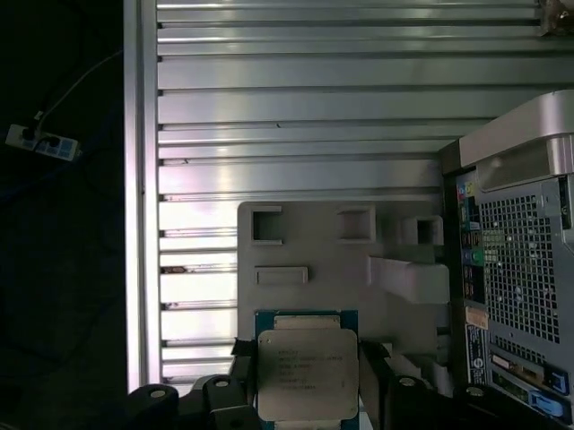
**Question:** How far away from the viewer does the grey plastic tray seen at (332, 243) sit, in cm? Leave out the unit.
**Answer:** 38.8

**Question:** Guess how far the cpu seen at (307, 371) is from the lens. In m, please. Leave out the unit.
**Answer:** 0.150

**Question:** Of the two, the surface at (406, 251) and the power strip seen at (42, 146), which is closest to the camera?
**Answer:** surface at (406, 251)

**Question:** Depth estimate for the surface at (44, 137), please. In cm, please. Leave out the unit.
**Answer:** 117.4

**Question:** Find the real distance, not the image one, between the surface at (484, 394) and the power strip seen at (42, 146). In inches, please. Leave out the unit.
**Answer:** 55.7

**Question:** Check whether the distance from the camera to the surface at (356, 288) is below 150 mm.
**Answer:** nope

